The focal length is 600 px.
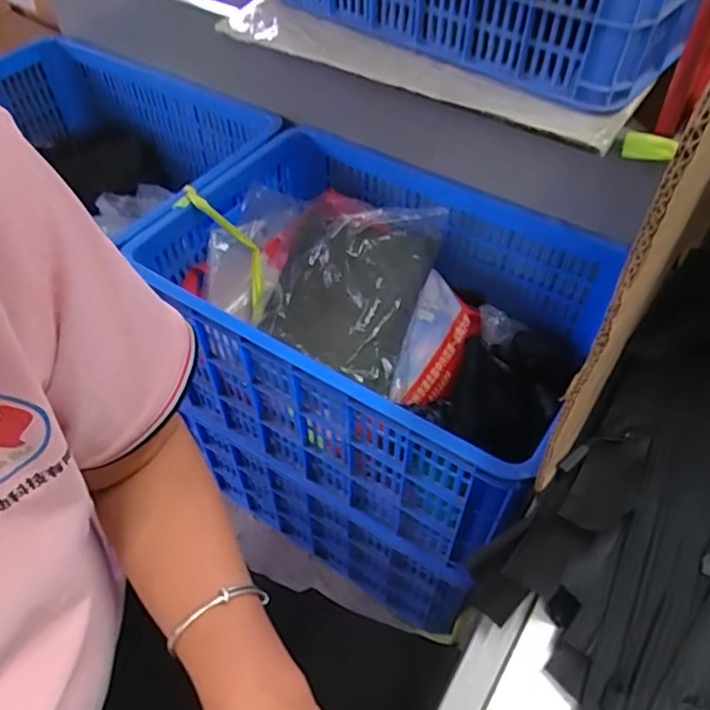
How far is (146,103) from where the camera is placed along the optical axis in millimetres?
1123

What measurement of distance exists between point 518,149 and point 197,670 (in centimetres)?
66.0

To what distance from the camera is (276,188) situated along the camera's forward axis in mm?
1019

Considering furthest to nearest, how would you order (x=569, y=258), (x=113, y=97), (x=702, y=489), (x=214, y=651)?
(x=113, y=97)
(x=569, y=258)
(x=702, y=489)
(x=214, y=651)

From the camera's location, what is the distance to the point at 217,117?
1.06 meters

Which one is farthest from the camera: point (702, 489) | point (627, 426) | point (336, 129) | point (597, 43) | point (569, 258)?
point (336, 129)

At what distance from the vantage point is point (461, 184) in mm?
880

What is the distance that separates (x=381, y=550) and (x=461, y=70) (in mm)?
713

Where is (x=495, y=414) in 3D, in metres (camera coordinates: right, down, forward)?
(0.208, 0.088, 0.890)

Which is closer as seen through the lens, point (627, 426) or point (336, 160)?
point (627, 426)

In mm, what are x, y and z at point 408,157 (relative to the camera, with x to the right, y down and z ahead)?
(80, -295, 901)

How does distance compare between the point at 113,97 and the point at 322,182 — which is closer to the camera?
the point at 322,182

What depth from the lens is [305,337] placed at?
83.3 centimetres

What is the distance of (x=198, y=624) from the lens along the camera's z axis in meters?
0.35

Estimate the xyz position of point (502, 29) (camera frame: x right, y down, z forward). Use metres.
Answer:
(0.180, -0.397, 0.738)

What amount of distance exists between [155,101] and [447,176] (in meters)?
0.58

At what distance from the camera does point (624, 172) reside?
0.70 m

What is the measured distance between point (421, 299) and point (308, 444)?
0.28 metres

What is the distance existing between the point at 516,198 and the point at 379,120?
0.23m

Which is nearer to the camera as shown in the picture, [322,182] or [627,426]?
[627,426]

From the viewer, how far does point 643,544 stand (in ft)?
1.17

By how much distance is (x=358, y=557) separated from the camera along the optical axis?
102.2 cm

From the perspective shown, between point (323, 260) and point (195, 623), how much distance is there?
626mm
